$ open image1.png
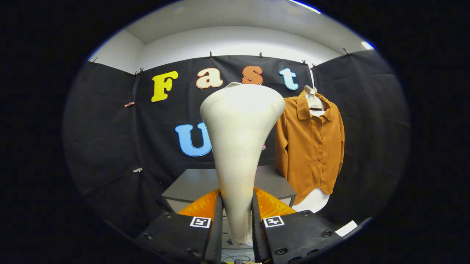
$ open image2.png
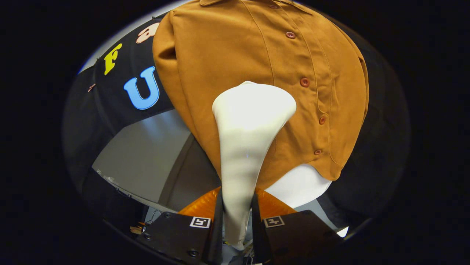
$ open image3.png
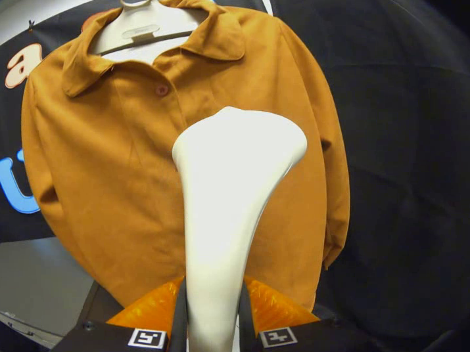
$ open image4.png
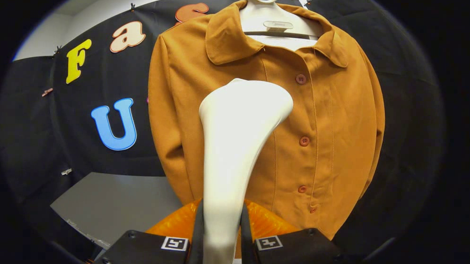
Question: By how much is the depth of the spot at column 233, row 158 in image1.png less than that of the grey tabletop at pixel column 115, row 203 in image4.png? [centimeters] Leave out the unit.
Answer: 16.0

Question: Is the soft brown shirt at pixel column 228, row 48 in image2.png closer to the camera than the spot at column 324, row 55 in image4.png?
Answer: yes

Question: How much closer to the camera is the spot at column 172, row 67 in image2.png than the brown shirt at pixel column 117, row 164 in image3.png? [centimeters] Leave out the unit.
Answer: 8.2

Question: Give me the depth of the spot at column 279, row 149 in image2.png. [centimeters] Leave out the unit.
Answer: 20.9

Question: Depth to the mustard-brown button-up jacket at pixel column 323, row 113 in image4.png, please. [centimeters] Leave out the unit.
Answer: 21.5

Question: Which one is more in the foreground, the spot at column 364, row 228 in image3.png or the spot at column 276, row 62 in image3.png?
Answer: spot at column 276, row 62 in image3.png

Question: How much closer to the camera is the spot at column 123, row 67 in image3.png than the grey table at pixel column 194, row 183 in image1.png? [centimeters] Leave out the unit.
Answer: 30.0

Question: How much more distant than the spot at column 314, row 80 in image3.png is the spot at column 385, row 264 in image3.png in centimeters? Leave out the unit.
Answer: 25.4

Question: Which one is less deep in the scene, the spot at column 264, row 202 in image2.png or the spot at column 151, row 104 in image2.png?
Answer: spot at column 264, row 202 in image2.png

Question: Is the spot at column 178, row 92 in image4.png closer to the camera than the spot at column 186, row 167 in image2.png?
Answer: no

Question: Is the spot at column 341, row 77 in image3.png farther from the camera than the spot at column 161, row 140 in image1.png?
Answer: no

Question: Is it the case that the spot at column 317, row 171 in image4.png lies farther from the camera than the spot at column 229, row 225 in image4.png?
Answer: yes

